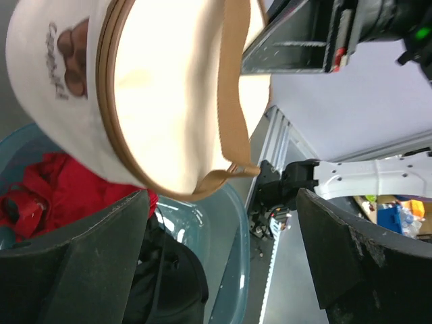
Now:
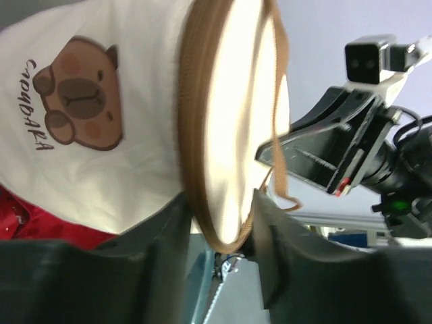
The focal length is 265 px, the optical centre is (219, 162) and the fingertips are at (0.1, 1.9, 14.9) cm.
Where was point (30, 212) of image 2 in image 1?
[49, 200]
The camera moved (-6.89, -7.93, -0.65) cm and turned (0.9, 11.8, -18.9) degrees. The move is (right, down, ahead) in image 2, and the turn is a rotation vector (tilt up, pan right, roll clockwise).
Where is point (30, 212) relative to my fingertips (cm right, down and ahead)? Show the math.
In image 1: (49, 200)
Lens distortion: small
Corrected for the turn = (49, 200) rotated by (-0.9, -11.8, 18.9) degrees = (-45, 134)
Disparity in y = 134 - 212 = -78 px
Pixels from centre = 134 - 162 = -28 px
Depth = (focal length * move down - pixels from centre * move ahead) / disparity = (265 * (-7.93) - (-28) * (-0.65)) / (-78) = (-2101.45 - 18.2) / (-78) = -2119.65 / (-78) = 27.2 cm
Right of the camera ≈ -19.8 cm
Down from the camera ≈ 5.3 cm
From the fingertips = (right, down, depth) - fingertips = (-19.8, 5.3, 27.2) - (0.1, 1.9, 14.9) = (-19.9, 3.4, 12.3) cm
If I closed now, would that point be between the fingertips? no
